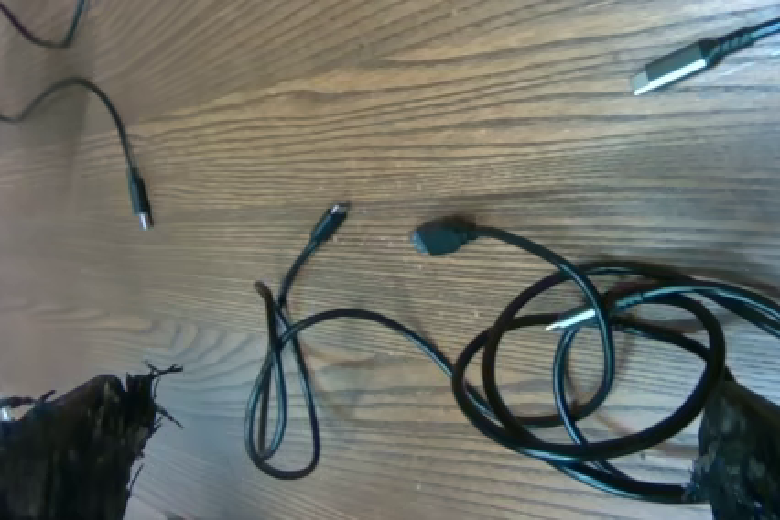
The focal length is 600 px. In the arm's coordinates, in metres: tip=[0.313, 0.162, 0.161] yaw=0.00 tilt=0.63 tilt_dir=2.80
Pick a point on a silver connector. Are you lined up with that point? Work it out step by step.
Silver connector: at (685, 63)
Spot straight below the gripper: (678, 199)
Gap right in the picture ~ -0.001 m
Gap up in the picture ~ 0.052 m
Picture right, in the arm's axes = (cos(yaw), sin(yaw)) = (cos(0.00), sin(0.00)) = (1.000, 0.000)
Picture up, in the arm's axes = (-sin(yaw), cos(yaw)) = (0.000, 1.000)
Move = gap right * picture right + gap up * picture up = -0.001 * (1.000, 0.000) + 0.052 * (0.000, 1.000) = (-0.001, 0.052) m
Target = tip + move = (0.313, 0.162) + (-0.001, 0.052) = (0.312, 0.214) m
Length of the move = sqrt((-0.001)**2 + 0.052**2) = 0.052 m
Lined up (within 0.02 m)? 0.052 >= 0.02, so no
